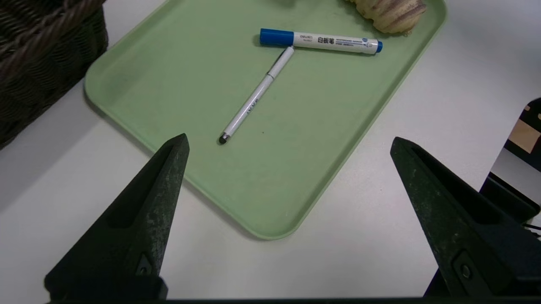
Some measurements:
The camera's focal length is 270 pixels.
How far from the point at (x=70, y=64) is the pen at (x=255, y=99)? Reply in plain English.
Approximately 177 millimeters.
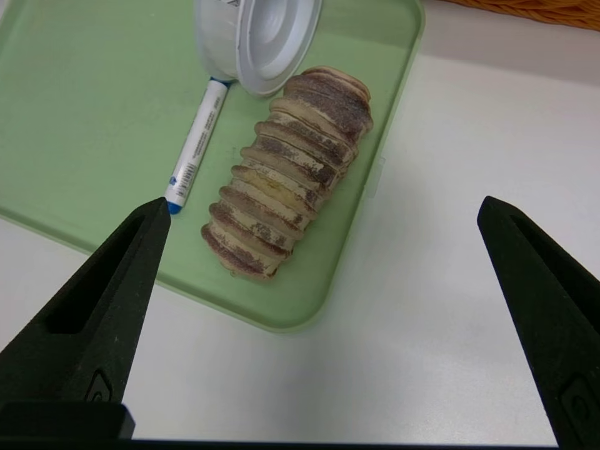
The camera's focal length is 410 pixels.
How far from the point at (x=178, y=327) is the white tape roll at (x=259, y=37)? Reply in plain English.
Approximately 214 millimeters.
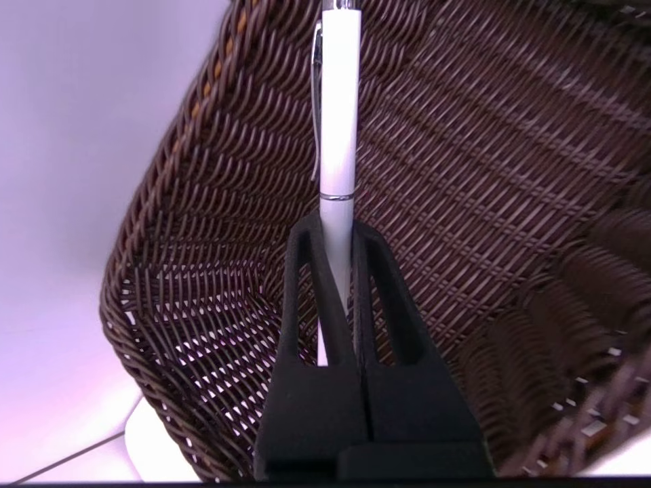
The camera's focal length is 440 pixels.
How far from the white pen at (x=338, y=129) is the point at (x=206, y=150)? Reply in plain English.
Approximately 114 millimeters.
